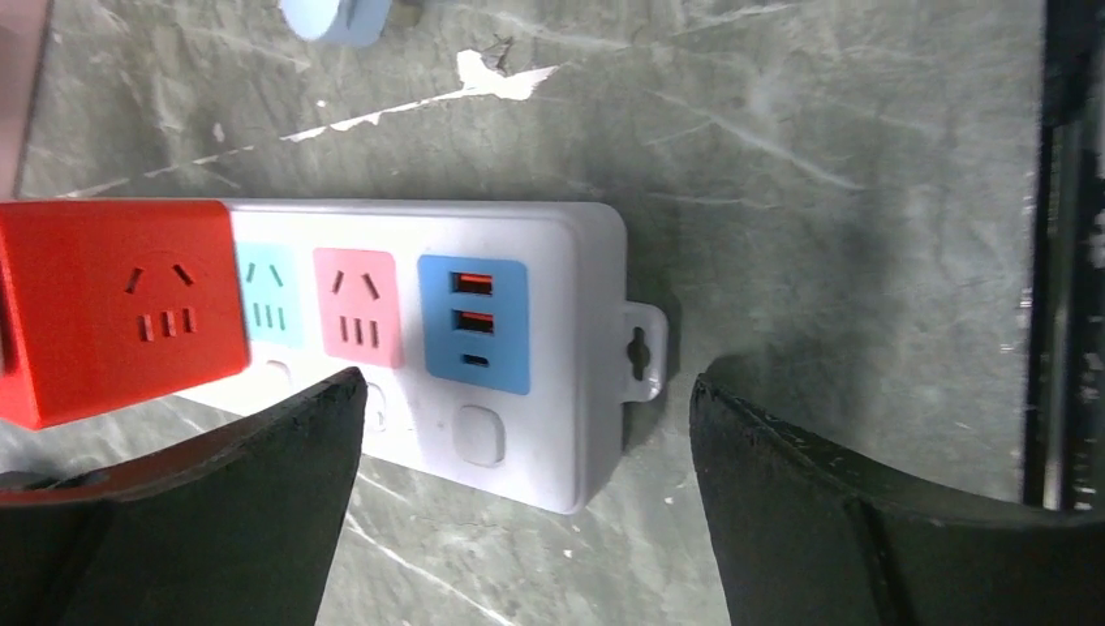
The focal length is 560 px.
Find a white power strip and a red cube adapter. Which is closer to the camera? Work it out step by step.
White power strip: at (572, 326), depth ~ 13.3 cm
Red cube adapter: at (117, 307), depth ~ 15.6 cm
Comparison: 13.3 < 15.6
Answer: white power strip
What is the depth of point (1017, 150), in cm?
11.0
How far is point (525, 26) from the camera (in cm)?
15.2
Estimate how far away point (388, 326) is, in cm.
15.9
